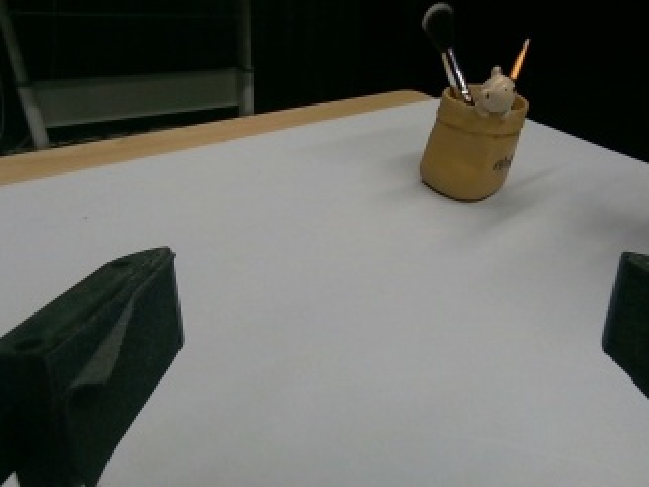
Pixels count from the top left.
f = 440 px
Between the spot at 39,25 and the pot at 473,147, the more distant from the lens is the spot at 39,25.
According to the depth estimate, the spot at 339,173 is 39.9cm from the camera.
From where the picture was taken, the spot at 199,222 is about 31.7cm away.
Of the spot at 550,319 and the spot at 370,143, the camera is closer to the spot at 550,319.
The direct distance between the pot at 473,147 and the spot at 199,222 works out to 21.8cm.
